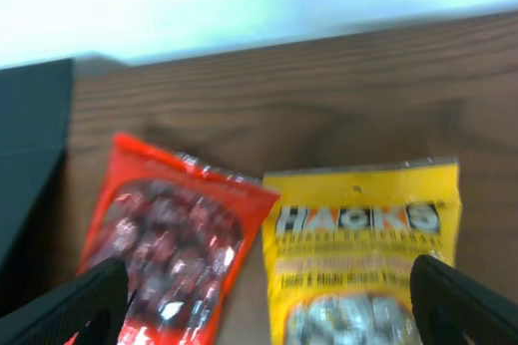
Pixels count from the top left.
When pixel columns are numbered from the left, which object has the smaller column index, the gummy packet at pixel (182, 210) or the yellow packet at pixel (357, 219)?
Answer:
The gummy packet.
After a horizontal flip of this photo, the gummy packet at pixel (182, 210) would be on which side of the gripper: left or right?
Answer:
Right.
